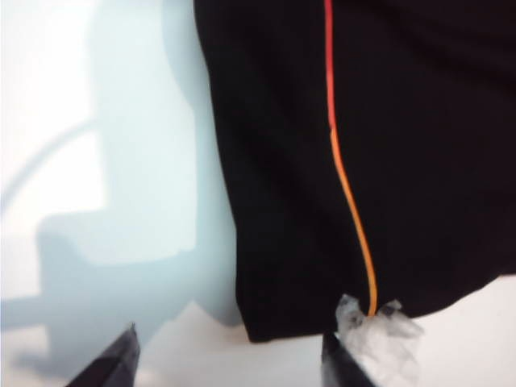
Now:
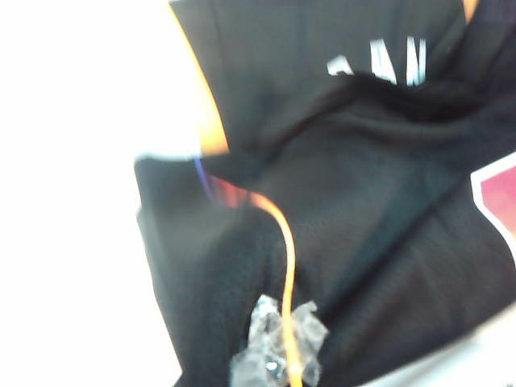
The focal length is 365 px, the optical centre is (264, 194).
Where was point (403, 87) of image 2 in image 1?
out of view
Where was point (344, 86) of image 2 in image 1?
out of view
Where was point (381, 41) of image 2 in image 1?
out of view
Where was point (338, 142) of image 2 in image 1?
out of view
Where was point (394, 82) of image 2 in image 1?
out of view
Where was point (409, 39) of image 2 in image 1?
out of view
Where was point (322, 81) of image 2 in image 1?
out of view
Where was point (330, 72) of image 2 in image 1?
out of view
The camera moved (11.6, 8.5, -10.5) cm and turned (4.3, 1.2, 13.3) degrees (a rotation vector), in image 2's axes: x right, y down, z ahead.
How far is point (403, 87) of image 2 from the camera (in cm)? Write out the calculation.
Same point in image 1: out of view, so can't triangulate
Depth ≈ 30.6 cm
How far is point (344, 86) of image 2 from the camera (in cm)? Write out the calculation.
Same point in image 1: out of view, so can't triangulate
Depth ≈ 29.5 cm
